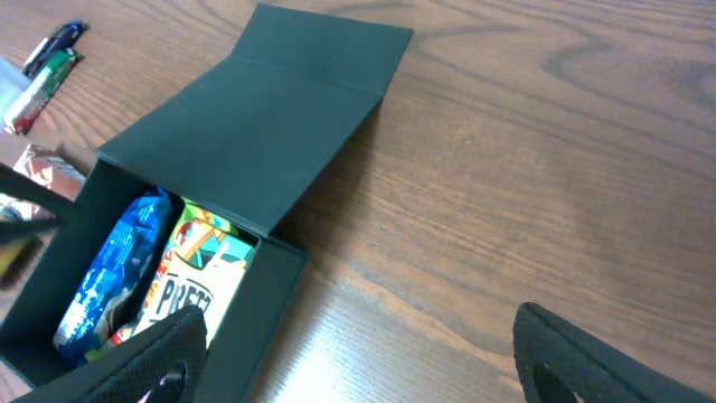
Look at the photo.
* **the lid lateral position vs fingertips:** left 10.5 cm
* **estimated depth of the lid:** 31.6 cm
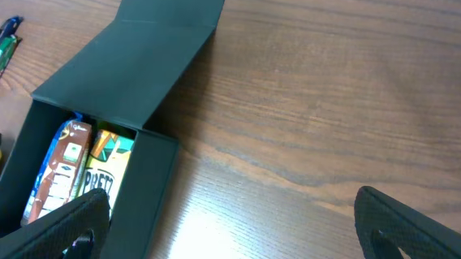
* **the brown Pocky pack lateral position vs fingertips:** left 20.2 cm
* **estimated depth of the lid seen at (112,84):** 33.1 cm
